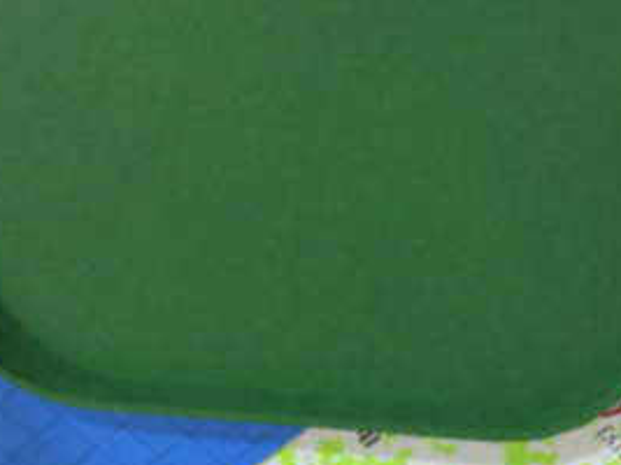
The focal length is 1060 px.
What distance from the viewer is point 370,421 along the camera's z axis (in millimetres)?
244

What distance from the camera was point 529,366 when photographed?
23.4 centimetres

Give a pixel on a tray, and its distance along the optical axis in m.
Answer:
(257, 77), 0.220 m

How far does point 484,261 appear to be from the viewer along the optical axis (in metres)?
0.22

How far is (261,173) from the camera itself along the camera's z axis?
0.23 m

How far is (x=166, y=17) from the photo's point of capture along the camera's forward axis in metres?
0.22

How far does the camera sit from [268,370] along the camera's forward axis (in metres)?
0.26
